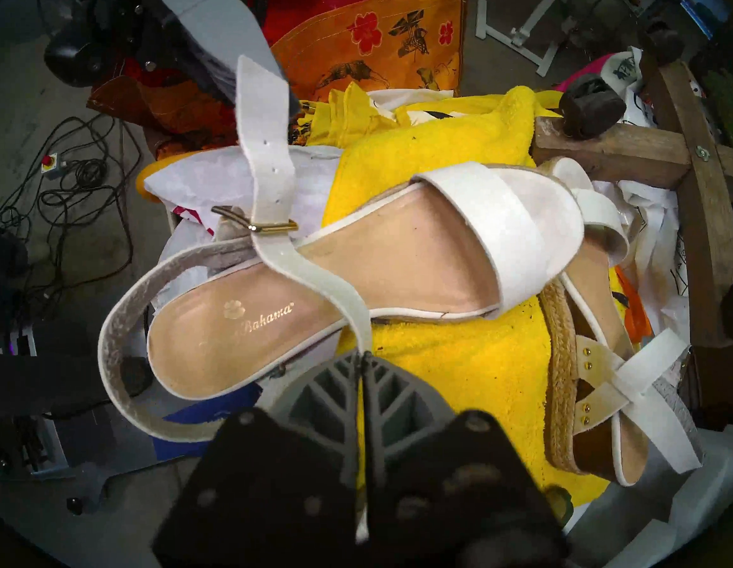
Give the depth of the spot at pixel column 411, row 405 relative to the camera. Report lengths in m.
0.089 meters
Estimate the distance from the camera to the spot at pixel column 187, row 105. Report lengths in m.
0.201 meters
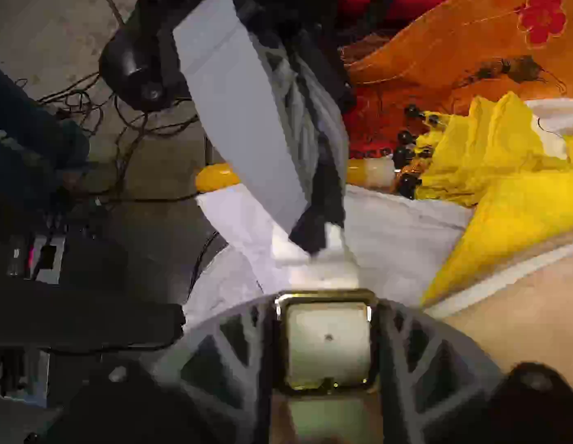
Give the depth of the spot at pixel column 72, row 226 relative to the camera. Report lengths in m.
1.199 meters
Estimate the distance from the camera to the spot at pixel column 18, row 16. Report lengths in m.
1.661 meters
